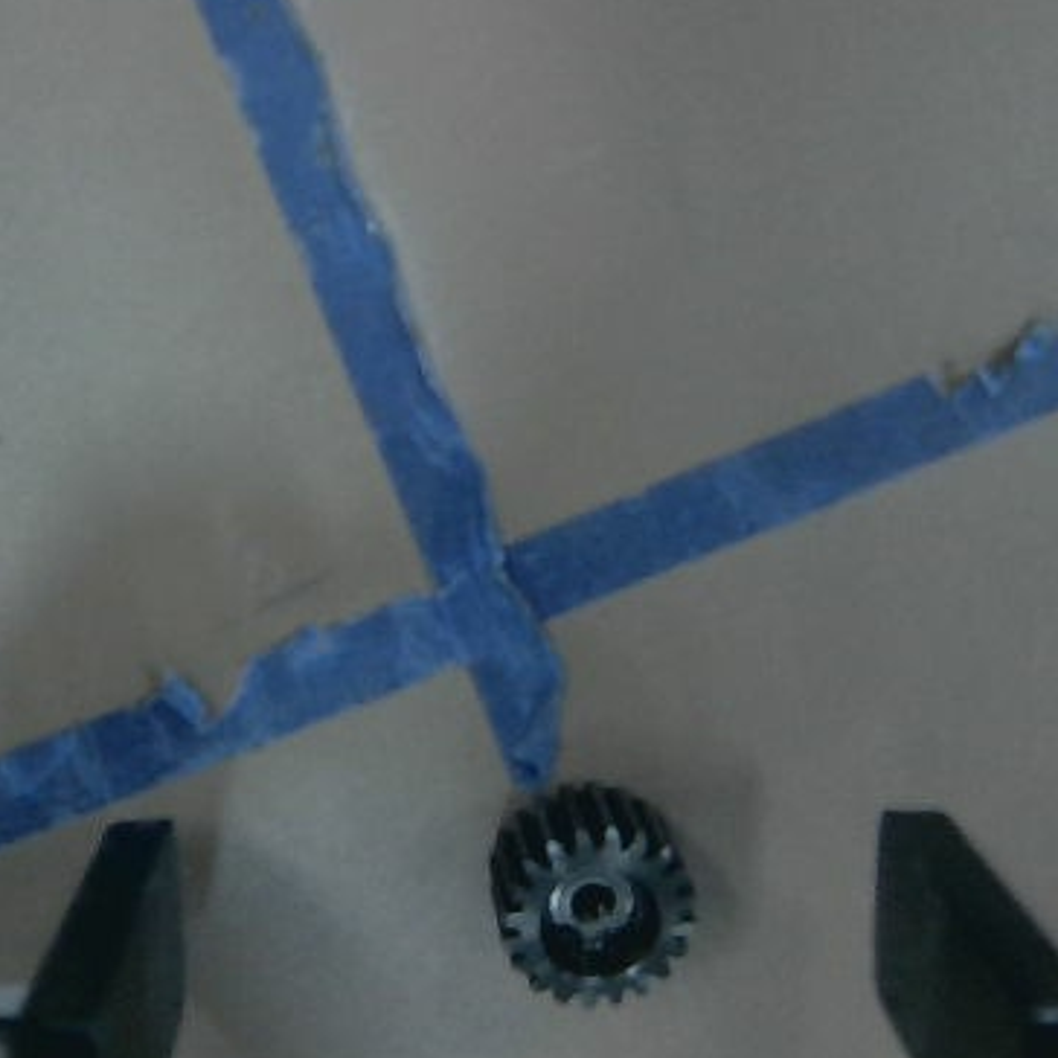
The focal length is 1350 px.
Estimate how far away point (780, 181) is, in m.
0.145
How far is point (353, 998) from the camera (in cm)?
15.9
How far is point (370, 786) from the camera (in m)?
0.154
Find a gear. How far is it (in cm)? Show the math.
Location: (594, 896)
Edges: (501, 932), (678, 857)
Size in the image = √((678 − 501)² + (932 − 857)²) = 192 px
Actual size ≈ 2.1 cm
Distance from the camera = focal length × actual size ÷ size in the image = 1350 × 2.1 ÷ 192 = 14.8 cm
